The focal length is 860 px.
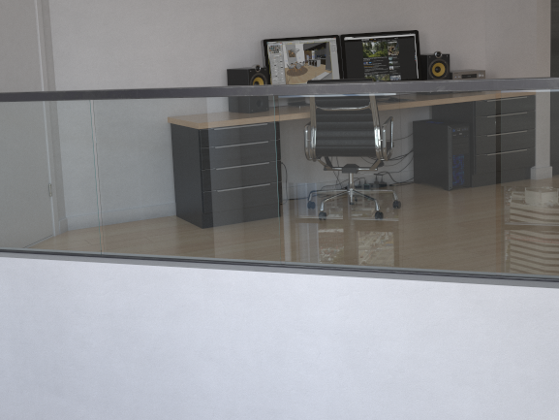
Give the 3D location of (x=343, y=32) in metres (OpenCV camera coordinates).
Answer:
(0.52, -1.44, 6.95)

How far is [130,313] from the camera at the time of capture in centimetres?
449

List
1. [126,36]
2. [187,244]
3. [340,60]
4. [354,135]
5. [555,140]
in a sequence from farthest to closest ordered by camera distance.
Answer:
[340,60]
[126,36]
[187,244]
[354,135]
[555,140]

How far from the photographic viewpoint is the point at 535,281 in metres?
3.94

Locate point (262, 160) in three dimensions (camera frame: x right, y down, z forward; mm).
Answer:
(-86, -242, 4207)

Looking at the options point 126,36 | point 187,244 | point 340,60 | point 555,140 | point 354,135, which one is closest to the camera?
point 555,140

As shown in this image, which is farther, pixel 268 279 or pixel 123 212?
pixel 123 212

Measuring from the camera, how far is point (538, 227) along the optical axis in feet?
12.8

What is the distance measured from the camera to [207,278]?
4.32 metres

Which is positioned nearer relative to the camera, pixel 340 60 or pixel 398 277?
pixel 398 277

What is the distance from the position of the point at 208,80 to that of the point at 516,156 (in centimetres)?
312

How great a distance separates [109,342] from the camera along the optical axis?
4.57 meters

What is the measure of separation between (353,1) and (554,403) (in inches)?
156

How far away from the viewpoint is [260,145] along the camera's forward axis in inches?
165

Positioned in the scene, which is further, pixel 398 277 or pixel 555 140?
pixel 398 277

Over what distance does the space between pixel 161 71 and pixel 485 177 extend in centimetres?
308

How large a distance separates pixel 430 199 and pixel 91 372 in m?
2.04

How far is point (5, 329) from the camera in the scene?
475 cm

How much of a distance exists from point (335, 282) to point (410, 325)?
39cm

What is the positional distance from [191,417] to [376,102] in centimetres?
189

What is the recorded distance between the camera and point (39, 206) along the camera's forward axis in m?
4.64

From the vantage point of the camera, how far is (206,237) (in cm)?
438

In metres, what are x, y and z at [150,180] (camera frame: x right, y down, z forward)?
(-0.67, -0.15, 4.41)
